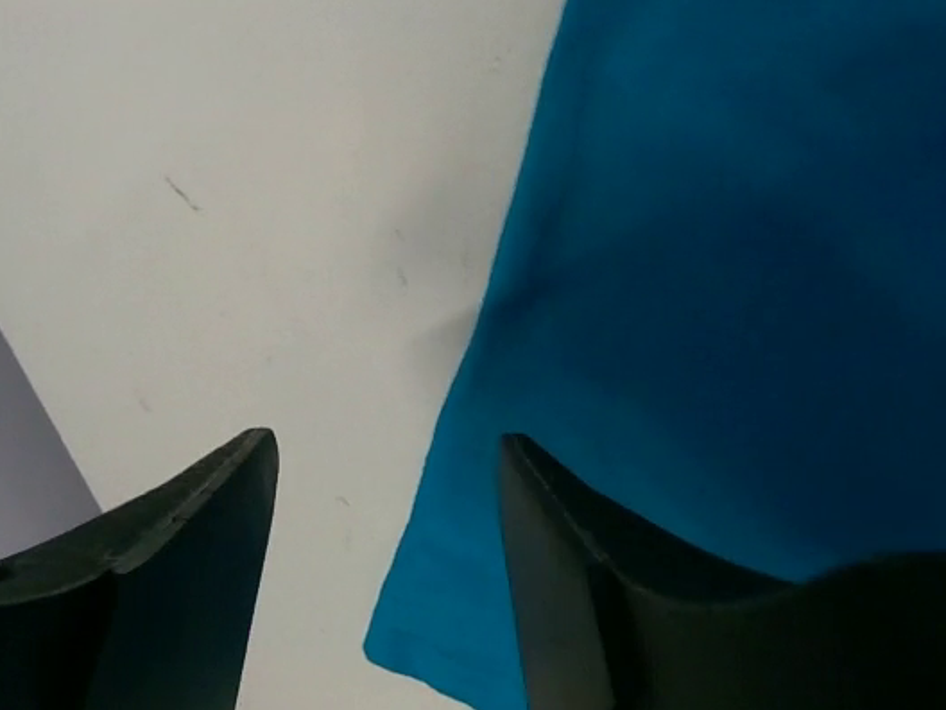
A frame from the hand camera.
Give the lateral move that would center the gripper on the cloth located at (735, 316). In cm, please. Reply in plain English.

To be in line with the cloth located at (735, 316), the fingertips should slide 6.9 cm right.

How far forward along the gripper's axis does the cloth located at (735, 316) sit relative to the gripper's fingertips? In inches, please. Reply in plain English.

The gripper's remaining advance to be level with the cloth located at (735, 316) is 0.5 in.

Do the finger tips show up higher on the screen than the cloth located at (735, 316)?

No.

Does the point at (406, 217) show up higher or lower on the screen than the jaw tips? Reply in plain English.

The point at (406, 217) is higher in the shot.

